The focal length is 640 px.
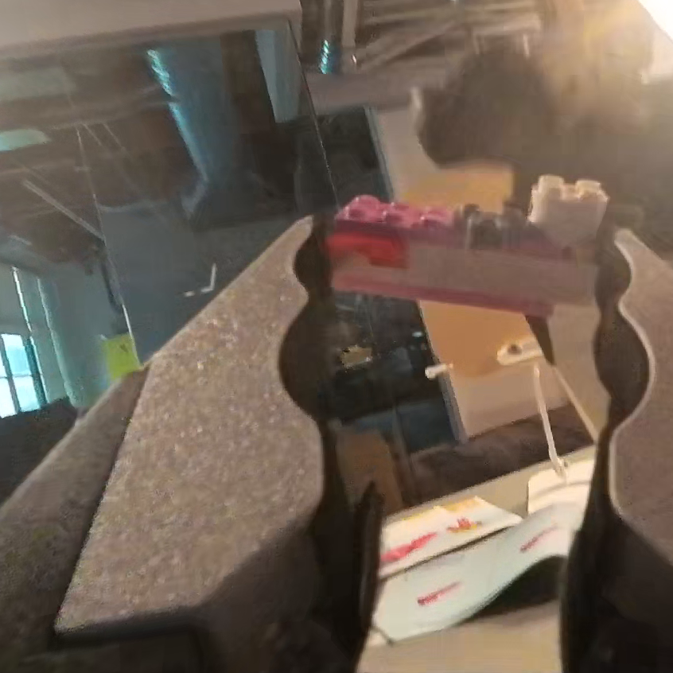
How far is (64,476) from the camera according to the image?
0.282 ft

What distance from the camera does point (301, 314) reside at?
0.106 m

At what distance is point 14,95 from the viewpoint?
3.962 metres

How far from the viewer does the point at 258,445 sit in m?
0.085

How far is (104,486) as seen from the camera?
84 millimetres

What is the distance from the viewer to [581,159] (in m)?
0.213
